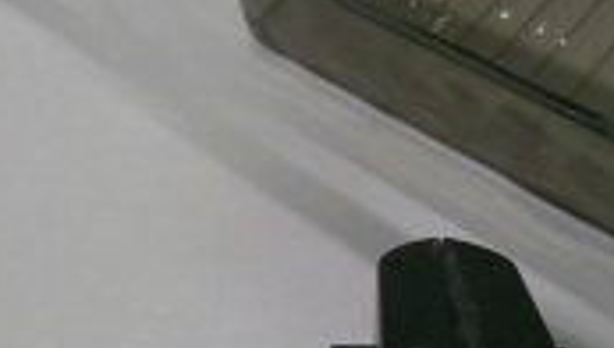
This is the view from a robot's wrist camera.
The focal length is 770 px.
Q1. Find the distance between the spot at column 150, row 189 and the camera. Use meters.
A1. 0.176 m, roughly.

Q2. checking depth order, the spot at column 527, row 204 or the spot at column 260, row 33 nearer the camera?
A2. That would be the spot at column 527, row 204.

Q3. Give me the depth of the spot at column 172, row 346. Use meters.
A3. Estimated at 0.152 m.

